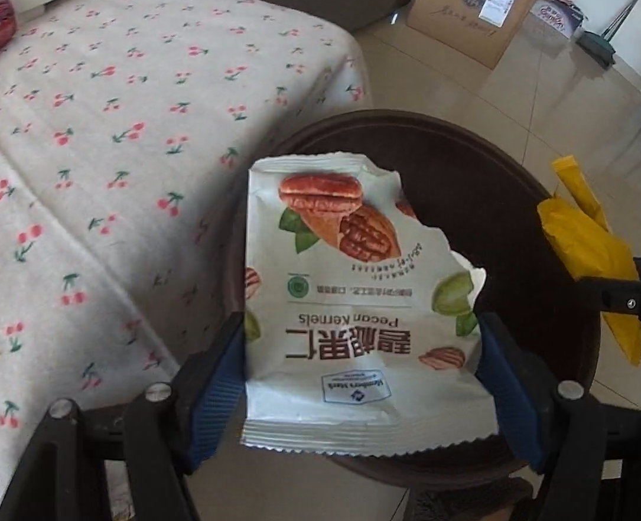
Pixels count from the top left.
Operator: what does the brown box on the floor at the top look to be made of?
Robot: cardboard
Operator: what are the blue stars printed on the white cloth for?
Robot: the white cloth has red cherries with green leaves printed on it, not blue stars.
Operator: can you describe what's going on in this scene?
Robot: a gripper with blue pads is holding a white snack packet with pecans pictured on it over a dark round bin. a cherry-print cloth covers a surface on the left, and another gripper on the right has something yellow. the floor is pale tile, with a cardboard box near the top.
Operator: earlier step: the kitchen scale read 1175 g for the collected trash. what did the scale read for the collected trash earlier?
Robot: 1175 g
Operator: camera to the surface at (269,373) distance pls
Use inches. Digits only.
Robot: 4.0
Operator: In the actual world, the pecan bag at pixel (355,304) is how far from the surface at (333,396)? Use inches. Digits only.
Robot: 1.1
